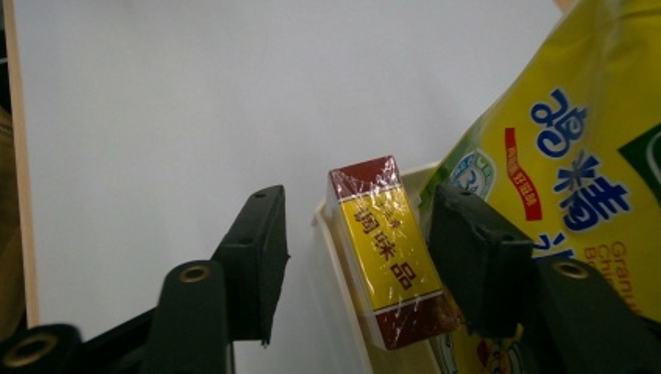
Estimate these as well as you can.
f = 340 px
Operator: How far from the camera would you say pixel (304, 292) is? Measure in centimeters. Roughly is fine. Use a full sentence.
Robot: The camera sees pixel (304, 292) at a depth of 22 centimeters.
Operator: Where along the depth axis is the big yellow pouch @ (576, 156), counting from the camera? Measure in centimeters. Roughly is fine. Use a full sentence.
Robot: The camera sees the big yellow pouch @ (576, 156) at a depth of 10 centimeters.
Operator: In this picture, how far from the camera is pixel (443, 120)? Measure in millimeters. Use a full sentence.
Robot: Seen from the camera, pixel (443, 120) lies at a depth of 287 millimeters.
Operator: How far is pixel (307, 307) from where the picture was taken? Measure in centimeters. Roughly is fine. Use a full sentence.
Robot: Along the camera's viewing axis, pixel (307, 307) is 22 centimeters out.
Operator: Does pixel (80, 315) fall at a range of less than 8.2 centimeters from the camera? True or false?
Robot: False
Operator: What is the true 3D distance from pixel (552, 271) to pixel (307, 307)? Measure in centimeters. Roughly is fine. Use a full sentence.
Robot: Going straight from pixel (552, 271) to pixel (307, 307) covers 17 centimeters.
